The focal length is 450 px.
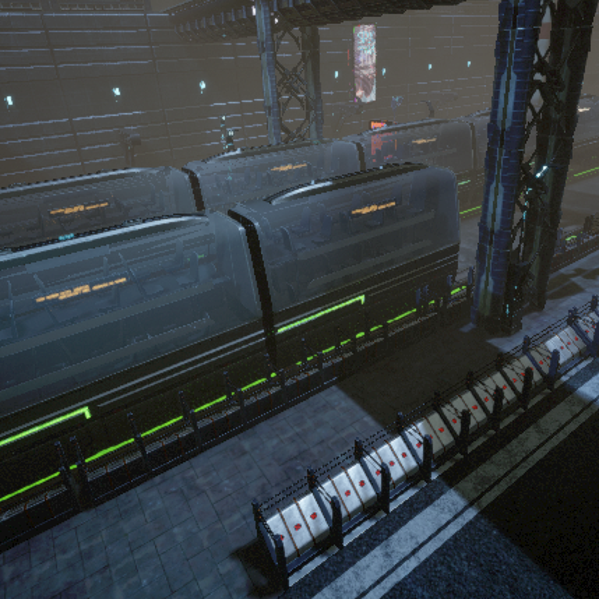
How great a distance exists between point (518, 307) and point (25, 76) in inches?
1186

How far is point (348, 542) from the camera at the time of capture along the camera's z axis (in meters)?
9.10

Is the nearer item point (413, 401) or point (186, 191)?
point (413, 401)

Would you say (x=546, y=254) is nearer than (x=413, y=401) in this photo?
No

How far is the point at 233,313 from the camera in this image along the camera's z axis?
586 inches

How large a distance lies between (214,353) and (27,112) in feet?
81.9

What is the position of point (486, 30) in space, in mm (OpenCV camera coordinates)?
(20090, -28937, 44302)

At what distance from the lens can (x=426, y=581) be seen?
8361 mm

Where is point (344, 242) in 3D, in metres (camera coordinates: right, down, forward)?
(1.40, -1.80, 13.58)

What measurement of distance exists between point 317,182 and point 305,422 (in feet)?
22.8

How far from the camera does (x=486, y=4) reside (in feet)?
143

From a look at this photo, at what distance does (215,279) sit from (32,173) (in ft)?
77.2

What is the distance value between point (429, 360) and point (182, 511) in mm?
7849

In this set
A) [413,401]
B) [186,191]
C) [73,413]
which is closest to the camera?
[73,413]

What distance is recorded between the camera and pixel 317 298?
13500 millimetres

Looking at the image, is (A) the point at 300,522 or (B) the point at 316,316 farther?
(B) the point at 316,316

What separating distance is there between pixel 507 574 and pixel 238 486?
562cm

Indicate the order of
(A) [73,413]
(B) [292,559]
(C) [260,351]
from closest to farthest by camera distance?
(B) [292,559]
(A) [73,413]
(C) [260,351]

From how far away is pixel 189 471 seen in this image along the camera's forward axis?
36.2 ft

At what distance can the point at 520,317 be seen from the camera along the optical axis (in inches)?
567

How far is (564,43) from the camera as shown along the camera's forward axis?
465 inches

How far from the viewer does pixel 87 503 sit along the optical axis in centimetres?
1056

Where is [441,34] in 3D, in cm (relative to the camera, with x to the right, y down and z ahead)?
(1422, -2648, 4148)
